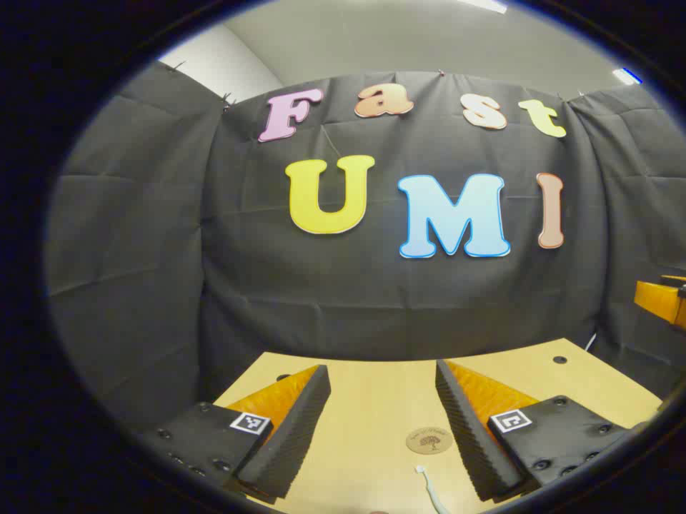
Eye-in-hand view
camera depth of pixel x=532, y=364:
0.505 metres.
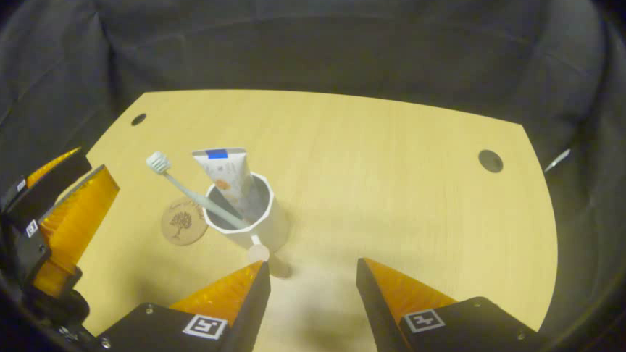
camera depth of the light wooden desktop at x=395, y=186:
0.344 metres.
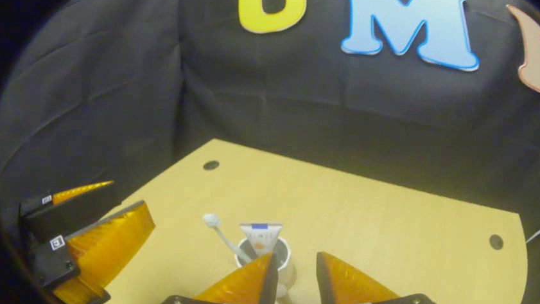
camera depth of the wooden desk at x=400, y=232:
0.489 metres.
